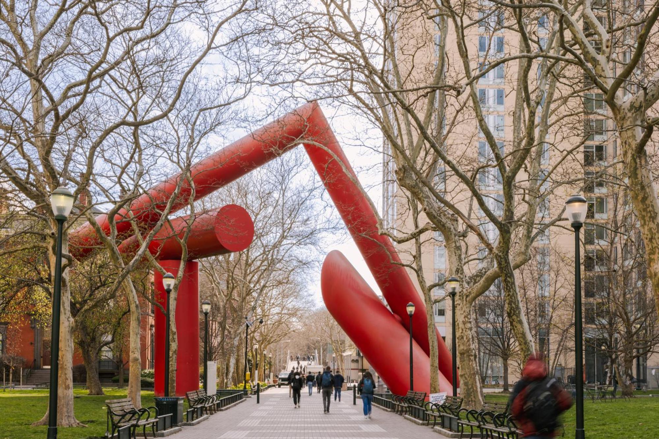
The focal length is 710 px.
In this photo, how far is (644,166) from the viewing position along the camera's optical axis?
11.1m

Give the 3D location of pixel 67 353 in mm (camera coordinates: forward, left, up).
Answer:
(17125, 6304, -3218)

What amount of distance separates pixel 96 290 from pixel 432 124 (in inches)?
677

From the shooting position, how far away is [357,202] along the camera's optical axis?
24391 millimetres

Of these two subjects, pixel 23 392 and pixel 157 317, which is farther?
pixel 23 392

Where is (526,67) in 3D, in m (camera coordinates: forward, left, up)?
(13.82, -3.83, 2.96)

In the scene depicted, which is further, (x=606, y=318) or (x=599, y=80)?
(x=606, y=318)

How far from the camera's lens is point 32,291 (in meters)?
25.8

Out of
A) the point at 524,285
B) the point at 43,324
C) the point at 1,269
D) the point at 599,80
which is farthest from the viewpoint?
the point at 43,324

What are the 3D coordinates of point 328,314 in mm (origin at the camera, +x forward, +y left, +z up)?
(79750, 129, -10592)

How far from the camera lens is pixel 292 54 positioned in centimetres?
1480

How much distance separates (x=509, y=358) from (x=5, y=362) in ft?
110

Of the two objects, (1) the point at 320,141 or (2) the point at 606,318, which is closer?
(1) the point at 320,141

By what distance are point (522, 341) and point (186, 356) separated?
15179mm

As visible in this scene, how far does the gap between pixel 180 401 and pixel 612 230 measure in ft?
35.9

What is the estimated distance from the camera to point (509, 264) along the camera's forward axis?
14523mm

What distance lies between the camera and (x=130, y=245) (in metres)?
25.6

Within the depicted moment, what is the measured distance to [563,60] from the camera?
36.7ft

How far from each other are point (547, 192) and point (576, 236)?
6667 mm

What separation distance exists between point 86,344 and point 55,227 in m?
15.6

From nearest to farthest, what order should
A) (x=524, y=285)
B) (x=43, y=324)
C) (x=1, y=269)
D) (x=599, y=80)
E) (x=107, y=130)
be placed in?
(x=599, y=80) → (x=107, y=130) → (x=1, y=269) → (x=524, y=285) → (x=43, y=324)

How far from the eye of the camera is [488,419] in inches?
607

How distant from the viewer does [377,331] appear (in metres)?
25.1
